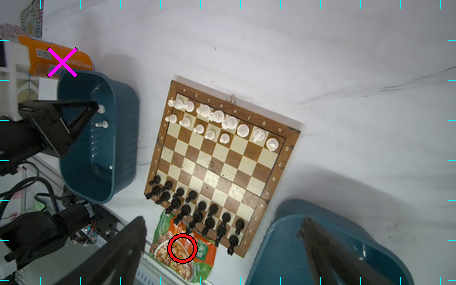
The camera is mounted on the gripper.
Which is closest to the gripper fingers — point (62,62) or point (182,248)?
point (182,248)
